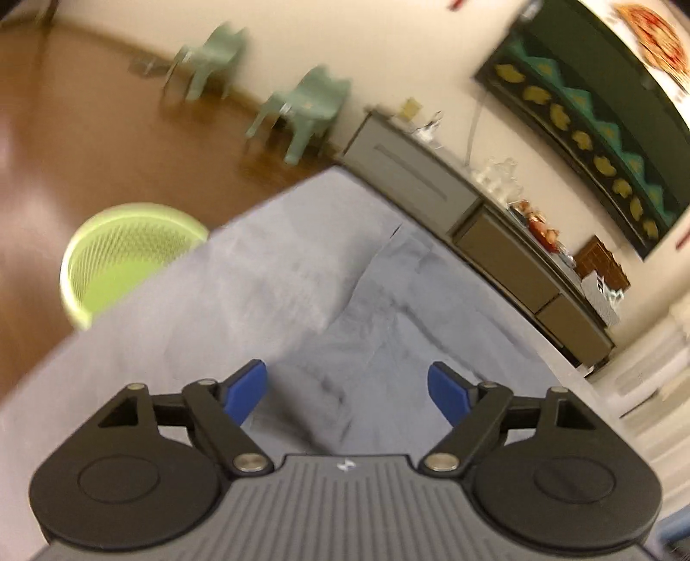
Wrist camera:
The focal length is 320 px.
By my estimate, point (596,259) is 4.8 feet from the camera.
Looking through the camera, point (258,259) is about 0.9 feet away.
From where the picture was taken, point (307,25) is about 4.3 feet away.
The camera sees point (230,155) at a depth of 4.2 feet.
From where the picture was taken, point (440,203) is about 4.4 feet away.
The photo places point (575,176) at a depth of 4.3 feet.
